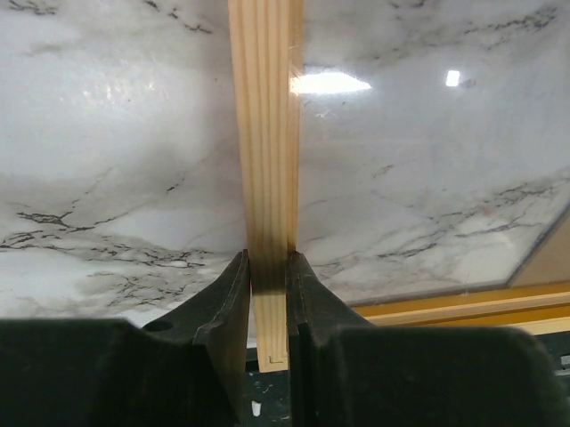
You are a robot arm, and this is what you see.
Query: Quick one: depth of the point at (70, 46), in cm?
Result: 9.8 centimeters
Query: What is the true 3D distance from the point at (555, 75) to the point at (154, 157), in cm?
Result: 15.0 centimeters
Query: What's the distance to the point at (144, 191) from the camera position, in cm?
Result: 12.9 centimeters
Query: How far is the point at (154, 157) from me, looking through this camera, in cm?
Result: 12.2 centimeters
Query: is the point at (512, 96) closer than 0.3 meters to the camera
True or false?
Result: True
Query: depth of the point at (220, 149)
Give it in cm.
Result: 12.5 centimeters
